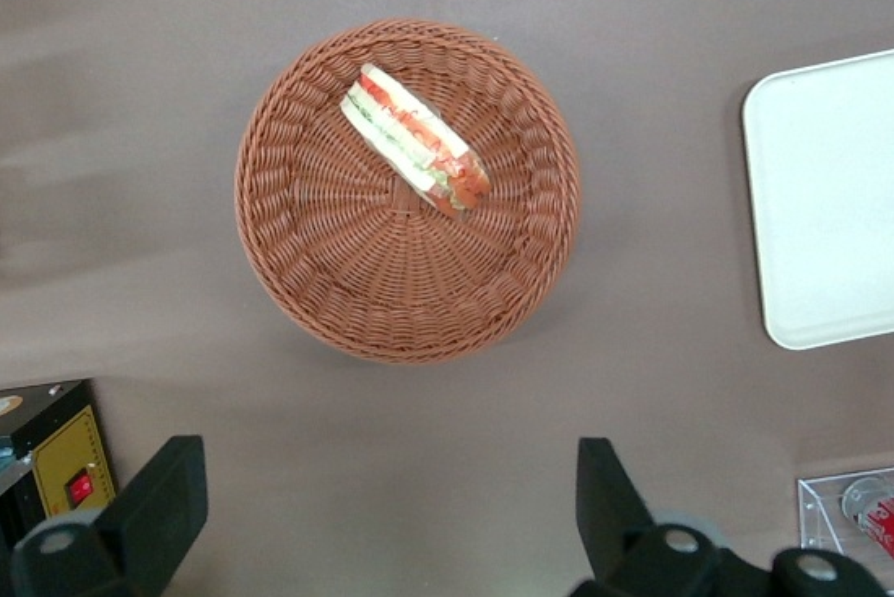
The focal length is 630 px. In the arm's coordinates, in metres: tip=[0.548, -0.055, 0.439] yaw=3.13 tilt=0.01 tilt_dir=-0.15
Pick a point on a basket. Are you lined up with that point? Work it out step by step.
Basket: at (397, 283)
Spot straight below the gripper: (433, 225)
Error right in the image ≈ -0.035 m
Error up in the image ≈ -0.055 m
Image right, in the arm's axes = (cos(yaw), sin(yaw)) = (cos(3.13), sin(3.13)) = (-1.000, 0.012)
Image up, in the arm's axes = (-sin(yaw), cos(yaw)) = (-0.012, -1.000)
Move = error right × image right + error up × image up = -0.035 × (-1.000, 0.012) + (-0.055) × (-0.012, -1.000) = (0.036, 0.055) m
Target = tip + move = (0.548, -0.055) + (0.036, 0.055) = (0.584, 0.000) m
Distance to move = √(0.036² + 0.055²) = 0.066 m
Lined up (within 0.02 m)? 0.066 ≥ 0.02, so no
